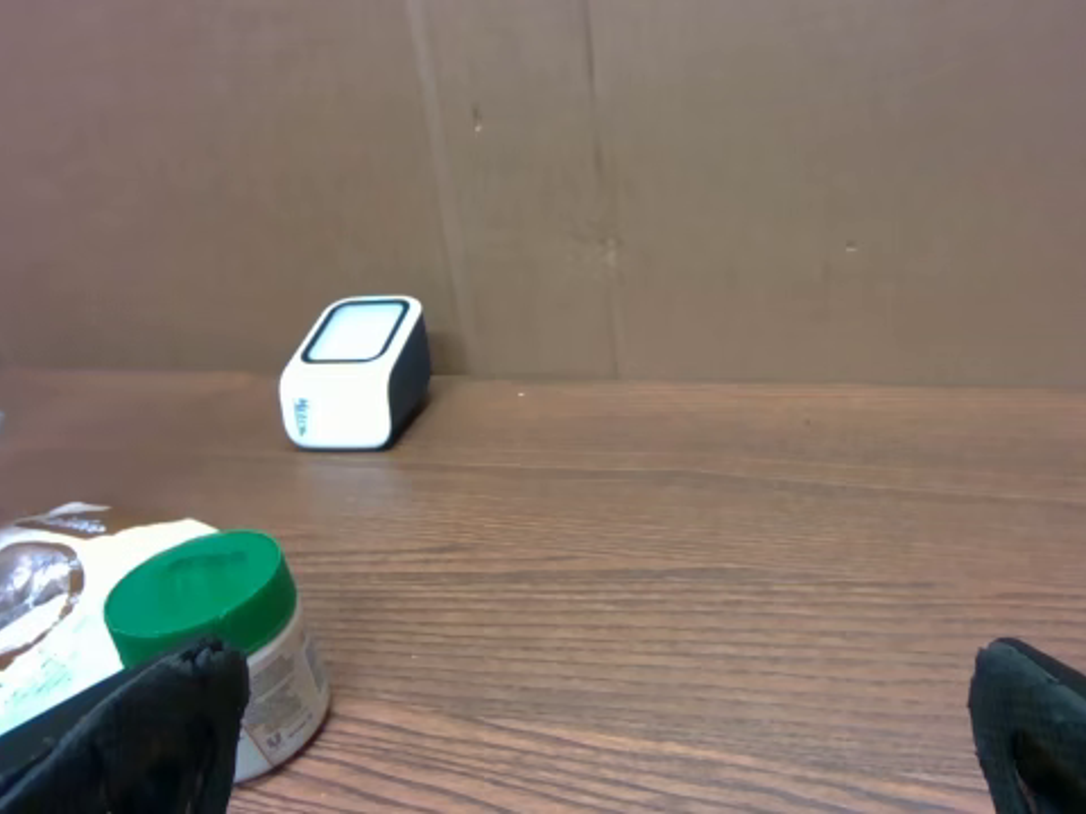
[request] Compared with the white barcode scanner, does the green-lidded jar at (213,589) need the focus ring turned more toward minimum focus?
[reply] yes
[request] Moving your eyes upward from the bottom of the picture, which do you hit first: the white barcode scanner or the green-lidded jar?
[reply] the green-lidded jar
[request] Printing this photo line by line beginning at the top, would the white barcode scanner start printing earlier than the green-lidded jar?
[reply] yes
